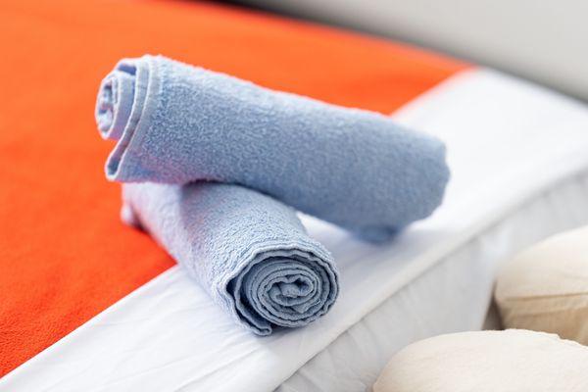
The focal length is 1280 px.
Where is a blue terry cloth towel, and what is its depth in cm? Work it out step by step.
Location: (267, 144)
Opposite edges: (99, 103), (443, 191)
Apparent span = sqrt((443 - 99)^2 + (191 - 103)^2) = 355 px
Real span ≈ 28.0 cm
Depth = focal length * real span / apparent span = 1280 * 28.0 / 355 = 101.0 cm
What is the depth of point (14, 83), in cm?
128.9
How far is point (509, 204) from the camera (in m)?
1.15
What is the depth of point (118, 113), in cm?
96.7
